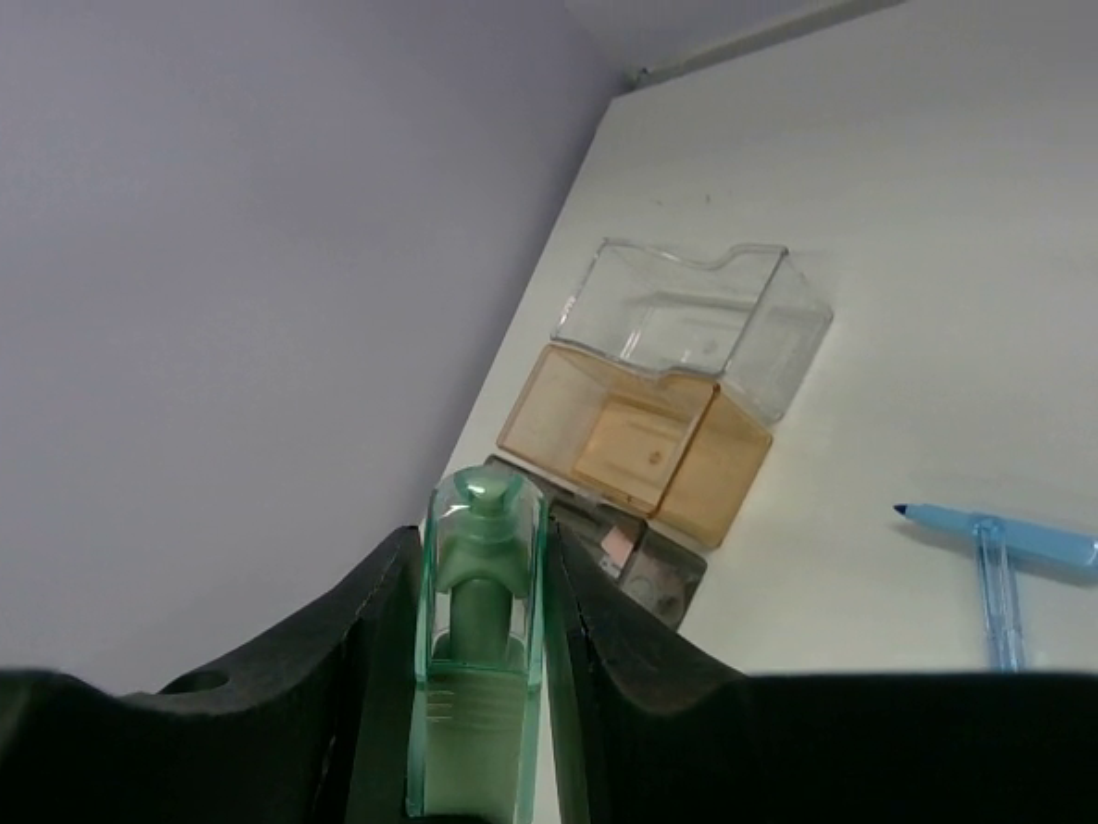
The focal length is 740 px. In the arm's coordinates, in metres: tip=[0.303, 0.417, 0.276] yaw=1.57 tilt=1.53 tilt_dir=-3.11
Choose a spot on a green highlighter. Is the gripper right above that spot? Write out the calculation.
Green highlighter: at (478, 630)
Spot straight below the gripper: (951, 759)
Error right in the picture ≈ -0.002 m
Error up in the picture ≈ -0.018 m, ignoring height (the point only appears above the landing spot because of the viewpoint)
Picture right, in the arm's axes = (cos(yaw), sin(yaw)) = (cos(1.57), sin(1.57)) = (0.001, 1.000)
Picture up, in the arm's axes = (-sin(yaw), cos(yaw)) = (-1.000, 0.001)
Move = error right * picture right + error up * picture up = -0.002 * (0.001, 1.000) + (-0.018) * (-1.000, 0.001) = (0.018, -0.002) m
New position = tip + move = (0.303, 0.417) + (0.018, -0.002) = (0.321, 0.415) m
Length of the move = sqrt(0.018^2 + (-0.002)^2) = 0.018 m
Lined up (within 0.02 m)? 0.018 < 0.02, so yes
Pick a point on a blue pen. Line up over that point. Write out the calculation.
Blue pen: at (1000, 537)
Spot straight below the gripper: (951, 759)
Error right in the picture ≈ 0.053 m
Error up in the picture ≈ 0.071 m
Picture right, in the arm's axes = (cos(yaw), sin(yaw)) = (cos(1.57), sin(1.57)) = (0.001, 1.000)
Picture up, in the arm's axes = (-sin(yaw), cos(yaw)) = (-1.000, 0.001)
Move = error right * picture right + error up * picture up = 0.053 * (0.001, 1.000) + 0.071 * (-1.000, 0.001) = (-0.071, 0.053) m
New position = tip + move = (0.303, 0.417) + (-0.071, 0.053) = (0.232, 0.470) m
Length of the move = sqrt((-0.071)^2 + 0.053^2) = 0.089 m
Lined up already (within 0.02 m)? 0.089 >= 0.02, so no
